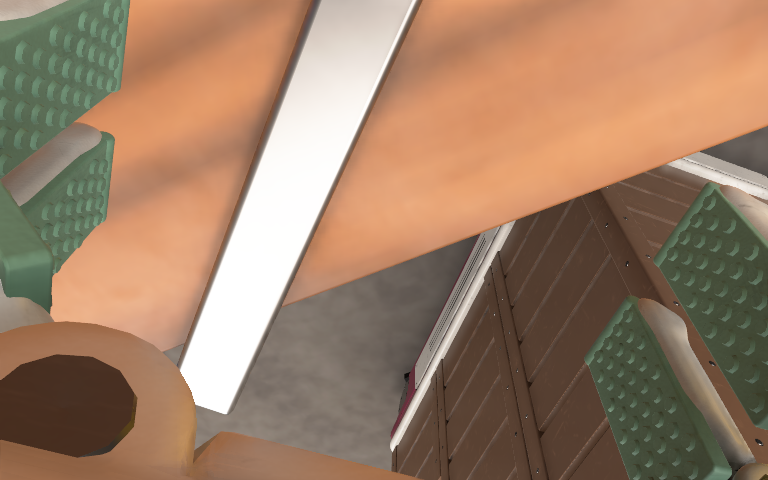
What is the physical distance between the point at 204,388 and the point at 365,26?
15.8cm

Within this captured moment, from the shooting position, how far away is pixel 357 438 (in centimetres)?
154.8

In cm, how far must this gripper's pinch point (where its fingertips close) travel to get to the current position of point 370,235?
9.1

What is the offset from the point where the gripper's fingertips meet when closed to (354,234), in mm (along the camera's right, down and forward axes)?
(-13, 6, 90)

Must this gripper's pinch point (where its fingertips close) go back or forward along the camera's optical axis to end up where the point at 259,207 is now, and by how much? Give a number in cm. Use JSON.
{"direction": "forward", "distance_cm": 7.7}

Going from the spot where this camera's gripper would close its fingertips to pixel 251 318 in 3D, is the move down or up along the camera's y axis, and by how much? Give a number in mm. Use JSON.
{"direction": "down", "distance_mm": 37}

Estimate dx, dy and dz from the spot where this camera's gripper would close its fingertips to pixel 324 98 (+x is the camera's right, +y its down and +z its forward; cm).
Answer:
(-2.0, -3.3, 5.6)

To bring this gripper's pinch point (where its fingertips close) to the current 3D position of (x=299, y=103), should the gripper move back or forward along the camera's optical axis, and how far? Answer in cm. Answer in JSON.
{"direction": "forward", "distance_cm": 5.7}

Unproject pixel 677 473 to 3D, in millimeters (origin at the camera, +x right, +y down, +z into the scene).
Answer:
(51, 41, 109)

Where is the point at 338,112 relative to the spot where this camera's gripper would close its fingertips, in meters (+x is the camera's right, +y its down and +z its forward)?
(-0.016, -0.029, 0.058)

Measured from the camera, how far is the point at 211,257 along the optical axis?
0.227 meters

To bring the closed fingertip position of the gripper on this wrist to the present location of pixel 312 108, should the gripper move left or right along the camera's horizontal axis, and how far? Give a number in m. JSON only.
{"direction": "left", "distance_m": 0.023}

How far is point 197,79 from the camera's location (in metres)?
0.191

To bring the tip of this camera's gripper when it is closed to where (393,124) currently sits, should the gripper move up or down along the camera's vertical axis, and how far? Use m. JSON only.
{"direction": "up", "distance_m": 0.028}

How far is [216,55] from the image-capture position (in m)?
0.187

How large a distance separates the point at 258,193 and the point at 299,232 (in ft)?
0.062

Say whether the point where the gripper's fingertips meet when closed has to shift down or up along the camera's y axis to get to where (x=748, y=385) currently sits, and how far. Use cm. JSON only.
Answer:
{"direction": "down", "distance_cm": 3.1}

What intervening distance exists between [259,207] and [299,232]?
0.051 ft

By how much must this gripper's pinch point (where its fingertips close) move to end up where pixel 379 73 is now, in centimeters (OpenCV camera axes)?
(-0.4, -3.9, 5.1)

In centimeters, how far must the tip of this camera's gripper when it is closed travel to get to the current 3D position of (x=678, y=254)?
5.8
